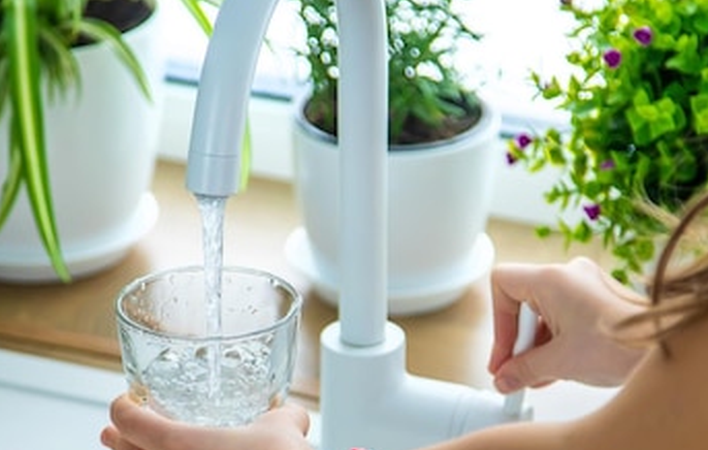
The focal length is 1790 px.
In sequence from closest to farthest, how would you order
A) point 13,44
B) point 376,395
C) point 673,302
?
point 673,302
point 376,395
point 13,44

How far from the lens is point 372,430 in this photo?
1.05 metres

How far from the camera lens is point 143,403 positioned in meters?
0.93

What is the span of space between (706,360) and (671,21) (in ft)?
1.75

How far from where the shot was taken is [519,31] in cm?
154

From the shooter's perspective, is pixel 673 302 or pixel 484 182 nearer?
pixel 673 302

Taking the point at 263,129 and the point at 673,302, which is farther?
the point at 263,129

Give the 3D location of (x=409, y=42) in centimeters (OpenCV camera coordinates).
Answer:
(4, -13, 127)

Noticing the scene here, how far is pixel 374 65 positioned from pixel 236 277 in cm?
15

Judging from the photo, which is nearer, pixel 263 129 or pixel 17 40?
pixel 17 40

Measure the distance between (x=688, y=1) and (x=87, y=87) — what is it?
441mm

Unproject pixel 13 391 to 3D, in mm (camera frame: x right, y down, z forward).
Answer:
(-243, 119, 1276)

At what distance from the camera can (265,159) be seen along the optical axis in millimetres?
1601

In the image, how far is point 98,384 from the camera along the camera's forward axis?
1282 millimetres

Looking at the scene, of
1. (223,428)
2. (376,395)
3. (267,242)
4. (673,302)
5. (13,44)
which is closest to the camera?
(673,302)

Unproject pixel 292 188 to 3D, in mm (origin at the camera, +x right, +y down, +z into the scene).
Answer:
(-55, -32, 1580)

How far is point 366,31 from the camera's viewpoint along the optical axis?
0.95 meters

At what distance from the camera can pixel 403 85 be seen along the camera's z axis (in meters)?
1.29

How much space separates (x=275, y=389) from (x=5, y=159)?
481 millimetres

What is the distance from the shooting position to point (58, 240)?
1.36 meters

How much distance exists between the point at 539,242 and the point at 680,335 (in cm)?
82

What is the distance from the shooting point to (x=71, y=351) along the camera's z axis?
133 centimetres

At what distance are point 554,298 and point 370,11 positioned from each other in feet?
0.61
